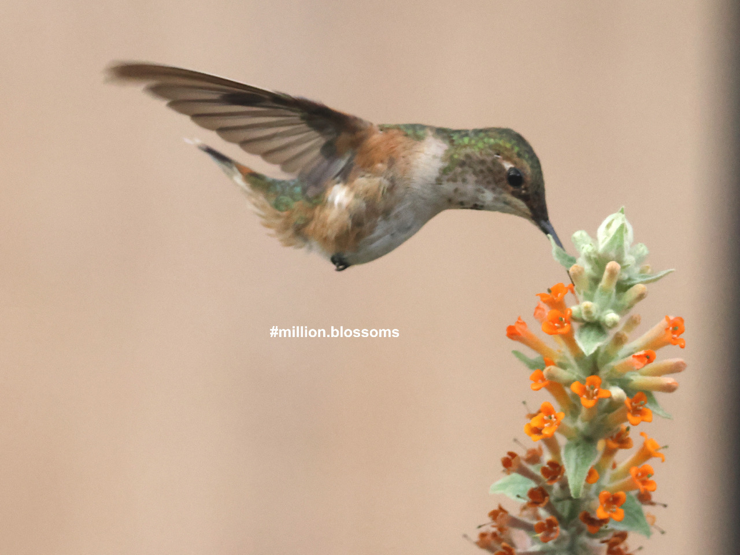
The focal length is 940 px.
[request] In the real world, how long is the hummingbird at x=348, y=166?
[reply] About 3.7 inches
[request] How much jaw opening does the hummingbird at x=348, y=166 require?
[reply] About 1.1 inches
[request] How far off is the orange tubular flower at x=639, y=457 from the hummingbird at x=348, y=166?
[reply] About 3.2 inches
